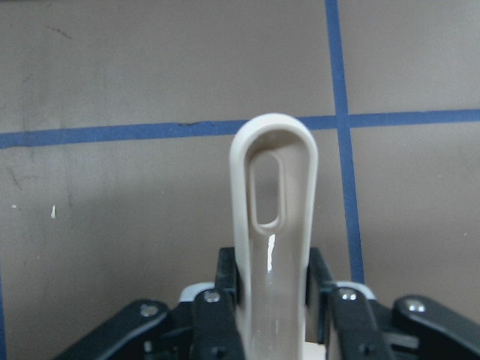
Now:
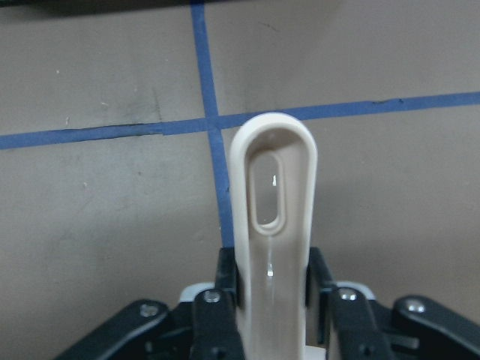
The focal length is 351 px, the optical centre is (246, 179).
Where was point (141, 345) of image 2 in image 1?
on the gripper
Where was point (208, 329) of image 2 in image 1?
on the gripper
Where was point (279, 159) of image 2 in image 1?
moved
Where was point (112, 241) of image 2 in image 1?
out of view
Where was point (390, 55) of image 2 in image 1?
[202, 72]
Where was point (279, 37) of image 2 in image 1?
[70, 44]
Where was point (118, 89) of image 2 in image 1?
out of view
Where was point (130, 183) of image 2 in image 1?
out of view
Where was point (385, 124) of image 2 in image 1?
[191, 150]
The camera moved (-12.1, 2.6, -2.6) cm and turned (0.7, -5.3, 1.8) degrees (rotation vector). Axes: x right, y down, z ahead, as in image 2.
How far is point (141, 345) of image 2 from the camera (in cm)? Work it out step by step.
Match in image 1: it moves with the camera, so can't triangulate
Depth ≈ 9.6 cm
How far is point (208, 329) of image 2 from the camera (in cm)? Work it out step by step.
Match in image 1: it moves with the camera, so can't triangulate
Depth ≈ 8.8 cm
